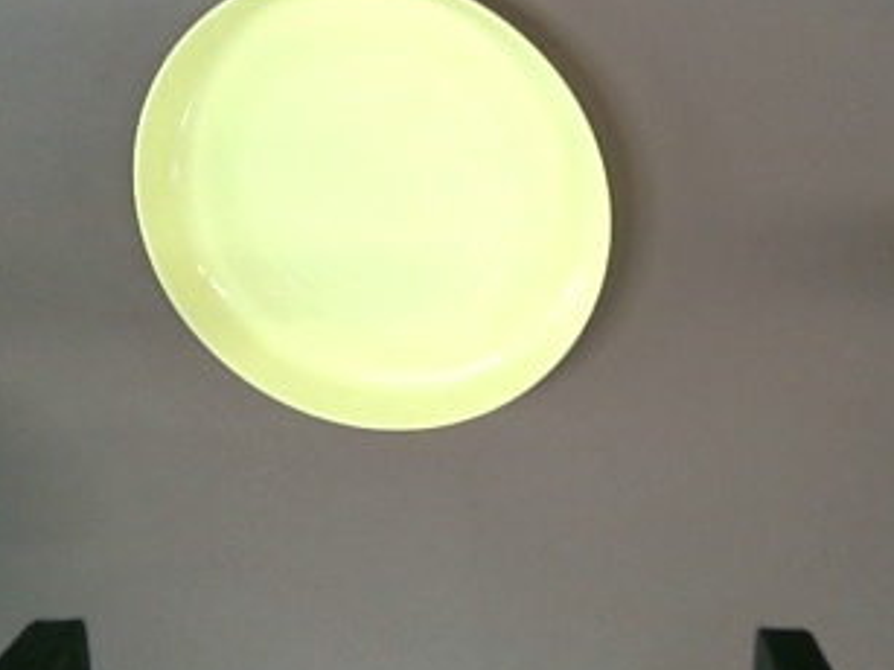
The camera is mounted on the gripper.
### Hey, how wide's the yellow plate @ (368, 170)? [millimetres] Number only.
184

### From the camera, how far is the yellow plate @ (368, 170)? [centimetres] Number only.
43.3

